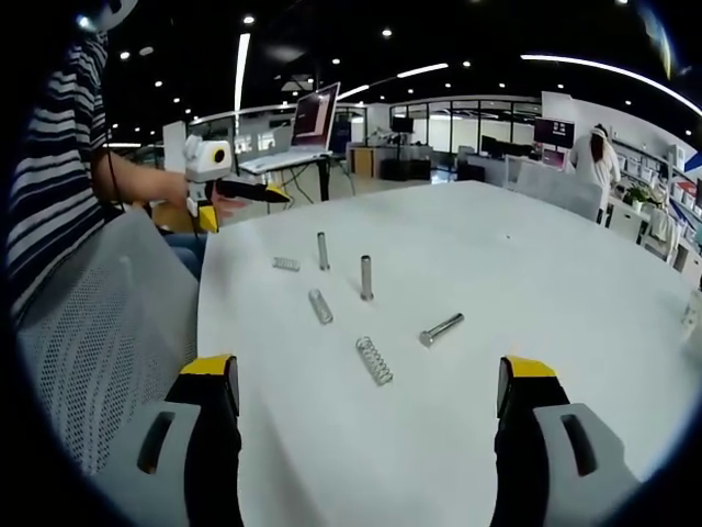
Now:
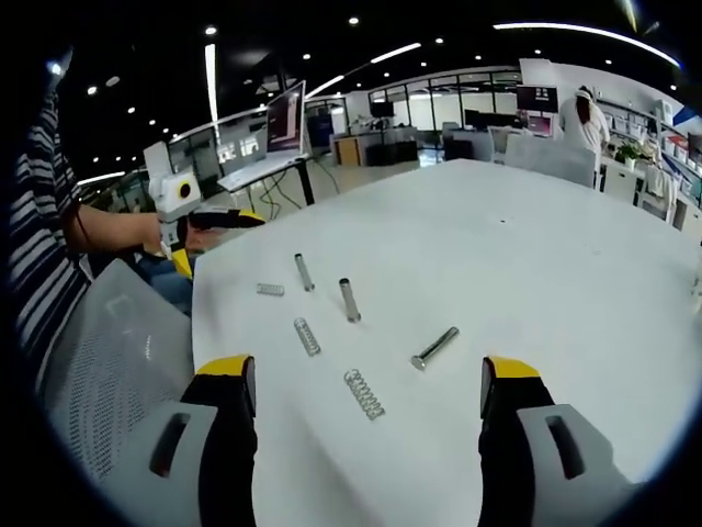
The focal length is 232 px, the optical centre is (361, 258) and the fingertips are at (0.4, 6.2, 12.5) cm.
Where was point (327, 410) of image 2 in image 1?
[336, 372]
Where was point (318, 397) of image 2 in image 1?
[328, 361]
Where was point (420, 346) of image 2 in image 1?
[428, 325]
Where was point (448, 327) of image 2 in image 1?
[454, 313]
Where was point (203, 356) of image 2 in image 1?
[210, 318]
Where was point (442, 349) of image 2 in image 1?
[448, 331]
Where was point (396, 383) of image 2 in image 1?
[404, 354]
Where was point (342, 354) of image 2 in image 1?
[354, 325]
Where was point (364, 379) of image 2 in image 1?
[375, 346]
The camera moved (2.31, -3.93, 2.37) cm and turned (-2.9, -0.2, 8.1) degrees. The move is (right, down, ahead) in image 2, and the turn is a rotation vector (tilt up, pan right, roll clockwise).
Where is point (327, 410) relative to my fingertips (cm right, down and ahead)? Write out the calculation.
Match in image 1: (336, 372)
Lens distortion: too large to triangulate
Depth ≈ 17.6 cm
Right of the camera ≈ -3.0 cm
Down from the camera ≈ 13.7 cm
Offset = (right, down, depth) - fingertips = (-3.0, 13.7, 17.6) - (0.4, 6.2, 12.5) = (-3.4, 7.5, 5.1) cm
Between the fingers? no
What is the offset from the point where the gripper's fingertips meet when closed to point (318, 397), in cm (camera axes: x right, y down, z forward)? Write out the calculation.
Match in image 1: (328, 361)
Lens distortion: too large to triangulate
Depth ≈ 18.8 cm
Right of the camera ≈ -4.0 cm
Down from the camera ≈ 13.1 cm
Offset = (right, down, depth) - fingertips = (-4.0, 13.1, 18.8) - (0.4, 6.2, 12.5) = (-4.4, 6.9, 6.3) cm
Between the fingers? no
